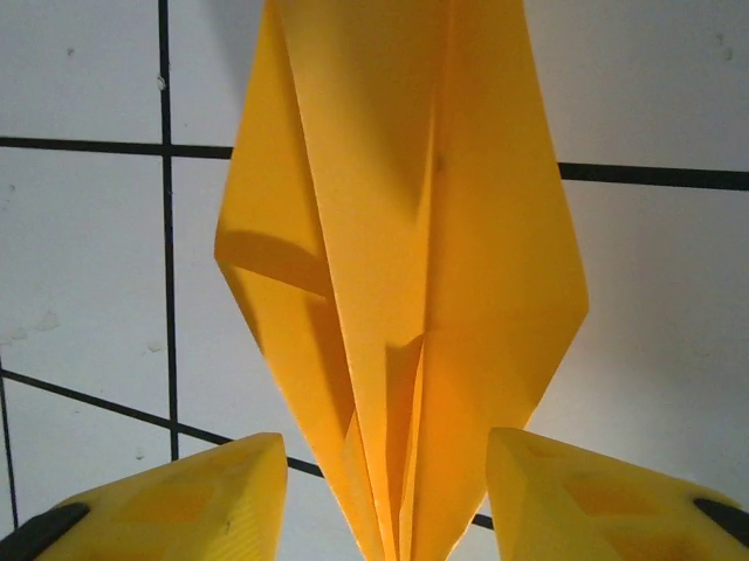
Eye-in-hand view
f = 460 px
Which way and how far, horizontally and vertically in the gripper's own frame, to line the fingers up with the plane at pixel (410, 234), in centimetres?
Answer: right by 0.6 cm and up by 3.5 cm
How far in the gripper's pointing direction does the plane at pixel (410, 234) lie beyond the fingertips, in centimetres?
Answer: 3.3 cm
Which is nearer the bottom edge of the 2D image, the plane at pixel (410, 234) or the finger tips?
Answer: the finger tips
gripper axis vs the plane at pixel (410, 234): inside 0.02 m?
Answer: no
